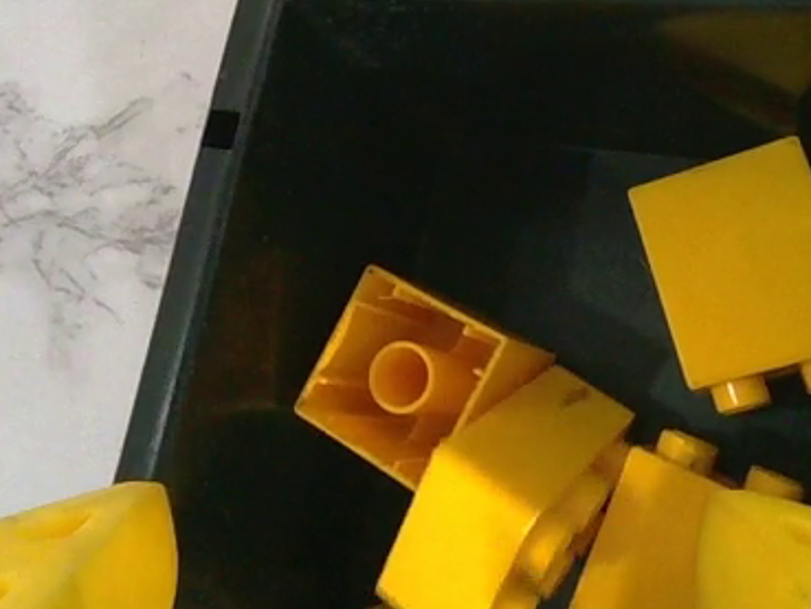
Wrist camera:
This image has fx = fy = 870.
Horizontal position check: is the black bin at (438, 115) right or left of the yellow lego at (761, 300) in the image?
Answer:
Left.
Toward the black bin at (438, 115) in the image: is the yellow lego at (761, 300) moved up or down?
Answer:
Up.
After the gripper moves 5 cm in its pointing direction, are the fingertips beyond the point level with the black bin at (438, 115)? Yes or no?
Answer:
No.
